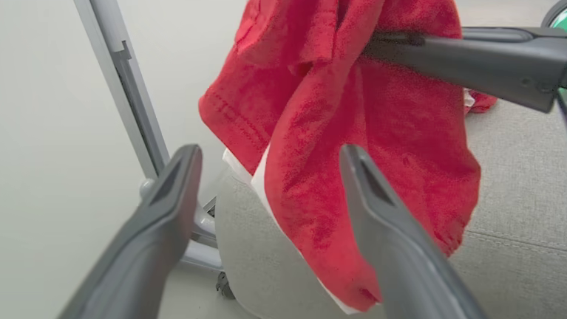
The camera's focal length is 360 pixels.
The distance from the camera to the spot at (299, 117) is 145 mm.
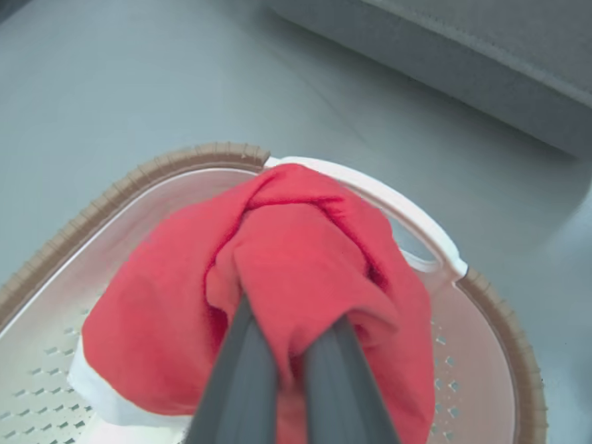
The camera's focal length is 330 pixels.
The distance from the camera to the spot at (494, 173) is 379 mm.
